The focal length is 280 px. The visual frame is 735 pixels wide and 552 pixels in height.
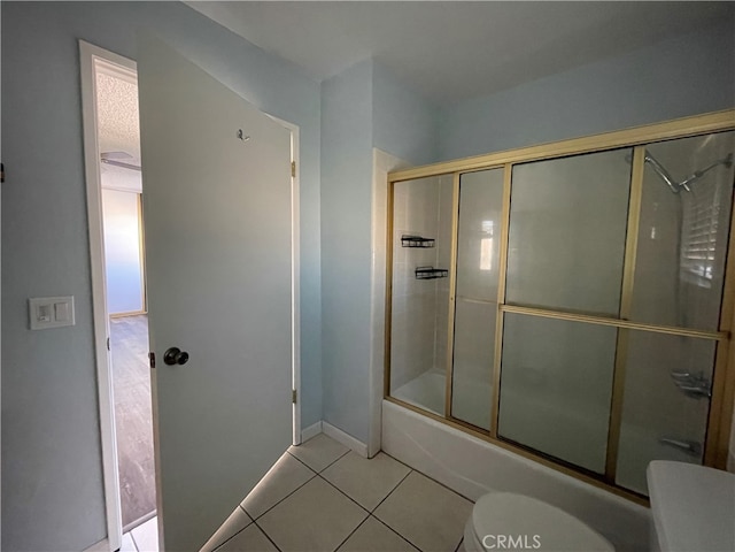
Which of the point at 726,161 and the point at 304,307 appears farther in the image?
the point at 304,307

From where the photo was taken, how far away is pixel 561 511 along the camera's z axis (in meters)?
1.01

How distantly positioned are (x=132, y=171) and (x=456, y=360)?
5.05 m

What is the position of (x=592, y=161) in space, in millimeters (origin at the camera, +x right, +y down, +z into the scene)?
(1224, -623, 1539)

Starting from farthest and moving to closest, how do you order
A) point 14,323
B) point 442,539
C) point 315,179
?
point 315,179 → point 442,539 → point 14,323

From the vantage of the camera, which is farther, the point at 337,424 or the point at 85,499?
the point at 337,424

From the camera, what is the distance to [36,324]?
1033 mm

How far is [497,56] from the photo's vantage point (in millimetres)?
1690

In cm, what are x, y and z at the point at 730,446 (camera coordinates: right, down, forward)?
(133, 62, 103)

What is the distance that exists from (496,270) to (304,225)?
1.53 metres

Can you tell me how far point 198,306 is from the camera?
1225 millimetres

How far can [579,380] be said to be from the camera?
1.80m

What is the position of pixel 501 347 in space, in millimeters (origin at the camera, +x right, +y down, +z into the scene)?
(769, 412, 1622)

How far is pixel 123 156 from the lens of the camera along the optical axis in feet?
11.3

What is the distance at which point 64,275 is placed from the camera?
1085 mm

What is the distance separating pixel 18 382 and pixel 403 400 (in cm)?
181

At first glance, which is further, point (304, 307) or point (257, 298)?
point (304, 307)

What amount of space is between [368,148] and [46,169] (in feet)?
4.72

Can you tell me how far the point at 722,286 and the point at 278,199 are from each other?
2.03 m

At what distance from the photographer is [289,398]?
1849 mm

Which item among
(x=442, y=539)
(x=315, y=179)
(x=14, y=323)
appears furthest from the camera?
(x=315, y=179)

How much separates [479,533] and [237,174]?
1.74 m

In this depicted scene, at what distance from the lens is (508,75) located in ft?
6.15
